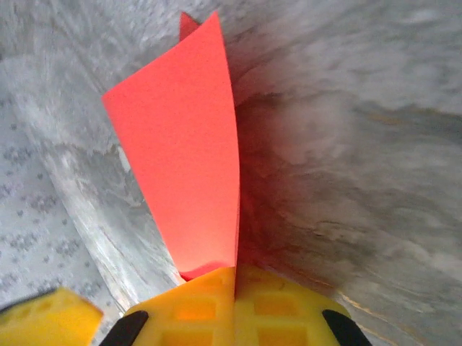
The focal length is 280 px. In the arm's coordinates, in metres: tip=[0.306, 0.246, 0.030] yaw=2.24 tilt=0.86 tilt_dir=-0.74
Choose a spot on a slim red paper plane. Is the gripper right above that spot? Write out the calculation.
Slim red paper plane: pixel (172, 115)
Going straight down, the gripper lands at: (265, 256)
Error right in the image ≈ -0.043 m
Error up in the image ≈ 0.043 m
Image right, in the arm's axes = (cos(yaw), sin(yaw)) = (cos(2.24), sin(2.24)) = (-0.620, 0.784)
Image up, in the arm's axes = (-sin(yaw), cos(yaw)) = (-0.784, -0.620)
Move = error right · image right + error up · image up = -0.043 · (-0.620, 0.784) + 0.043 · (-0.784, -0.620) = (-0.007, -0.060) m
Goal = tip + move = (0.306, 0.246) + (-0.007, -0.060) = (0.299, 0.186) m
Length of the move = √((-0.007)² + (-0.060)²) = 0.060 m
Lined up (within 0.02 m)? 0.060 ≥ 0.02, so no
